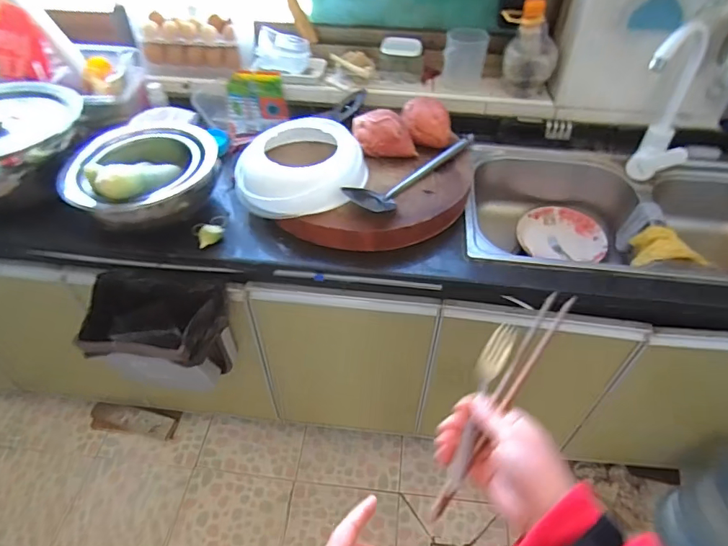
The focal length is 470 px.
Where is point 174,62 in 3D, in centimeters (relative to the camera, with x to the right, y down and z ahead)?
(-43.8, -48.6, 107.9)

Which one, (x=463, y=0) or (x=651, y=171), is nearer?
(x=651, y=171)

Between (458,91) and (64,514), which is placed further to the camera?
(64,514)

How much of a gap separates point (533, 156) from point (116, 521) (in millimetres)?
1373

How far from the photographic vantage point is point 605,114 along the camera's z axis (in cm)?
100.0

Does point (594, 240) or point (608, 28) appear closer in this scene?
point (608, 28)

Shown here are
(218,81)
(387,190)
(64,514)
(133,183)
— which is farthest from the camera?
(64,514)

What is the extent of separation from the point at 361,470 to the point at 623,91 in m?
1.12

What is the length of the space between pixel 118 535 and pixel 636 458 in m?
1.48

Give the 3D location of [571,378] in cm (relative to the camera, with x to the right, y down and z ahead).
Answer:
(43.4, 22.1, 97.9)

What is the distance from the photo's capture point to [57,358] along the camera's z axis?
56.73 inches

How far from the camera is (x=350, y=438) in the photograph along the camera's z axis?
137.1 centimetres

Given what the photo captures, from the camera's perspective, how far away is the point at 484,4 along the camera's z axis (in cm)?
106.3

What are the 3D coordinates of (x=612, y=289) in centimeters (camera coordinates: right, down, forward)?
(40.9, 2.8, 77.1)

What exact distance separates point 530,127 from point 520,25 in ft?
0.68

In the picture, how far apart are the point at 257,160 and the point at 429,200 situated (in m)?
0.32

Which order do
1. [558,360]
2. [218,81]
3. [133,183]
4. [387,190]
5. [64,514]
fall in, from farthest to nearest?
[64,514] > [218,81] > [558,360] > [387,190] > [133,183]

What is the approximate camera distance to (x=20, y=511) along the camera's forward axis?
3.996 ft

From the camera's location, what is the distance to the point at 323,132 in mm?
884

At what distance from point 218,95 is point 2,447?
45.71 inches

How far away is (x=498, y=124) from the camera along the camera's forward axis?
3.413 feet

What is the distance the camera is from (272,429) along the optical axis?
55.70 inches

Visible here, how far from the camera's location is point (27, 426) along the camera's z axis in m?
1.37
